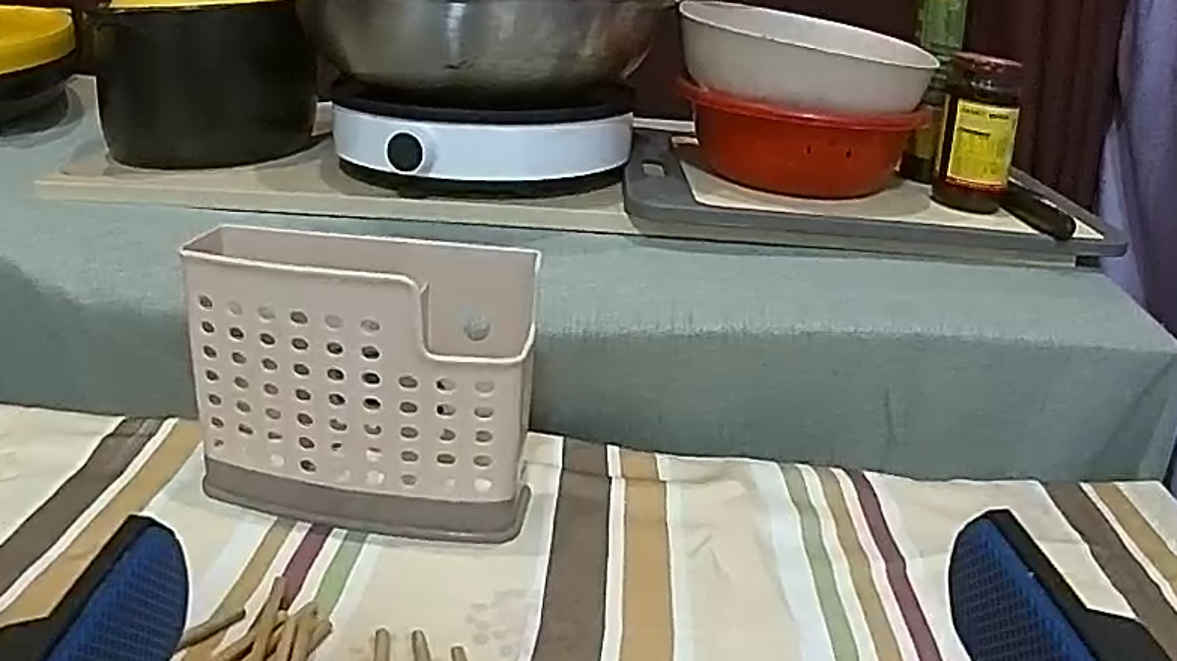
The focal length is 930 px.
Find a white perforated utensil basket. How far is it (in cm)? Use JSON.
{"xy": [357, 370], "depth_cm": 45.8}
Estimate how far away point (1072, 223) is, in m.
0.665
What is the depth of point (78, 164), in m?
0.780
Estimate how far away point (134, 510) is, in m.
0.474
